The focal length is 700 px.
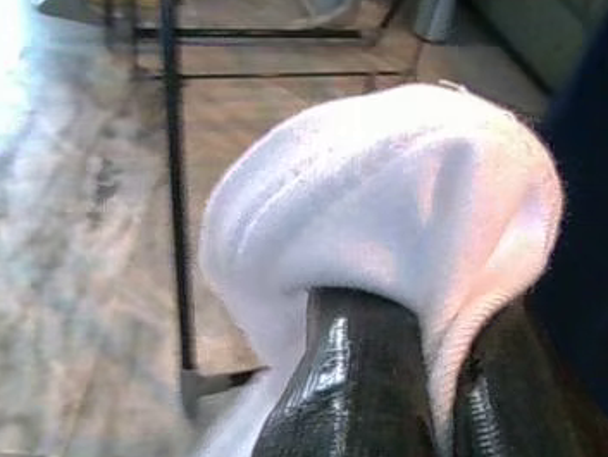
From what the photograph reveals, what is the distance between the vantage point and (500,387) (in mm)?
63

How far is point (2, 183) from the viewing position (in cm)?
103.7

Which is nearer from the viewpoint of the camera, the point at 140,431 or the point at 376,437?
the point at 376,437

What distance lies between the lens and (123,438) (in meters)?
0.80

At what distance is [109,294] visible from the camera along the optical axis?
0.93 metres

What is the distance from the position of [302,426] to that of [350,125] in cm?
3.4

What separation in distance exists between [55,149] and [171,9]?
1.723 feet

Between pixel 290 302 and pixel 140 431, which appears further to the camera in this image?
pixel 140 431

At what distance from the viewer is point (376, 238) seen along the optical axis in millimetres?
75

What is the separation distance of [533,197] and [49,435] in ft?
2.67

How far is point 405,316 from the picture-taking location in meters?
0.07

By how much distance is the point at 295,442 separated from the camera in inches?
2.42

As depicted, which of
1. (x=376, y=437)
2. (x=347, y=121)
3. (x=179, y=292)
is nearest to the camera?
(x=376, y=437)

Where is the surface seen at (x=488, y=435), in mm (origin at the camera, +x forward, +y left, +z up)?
(61, -16, -18)

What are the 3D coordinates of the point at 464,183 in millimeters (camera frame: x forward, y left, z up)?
(72, -17, 5)

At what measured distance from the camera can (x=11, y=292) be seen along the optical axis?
0.91 meters

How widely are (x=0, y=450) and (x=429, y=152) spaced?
0.82 m
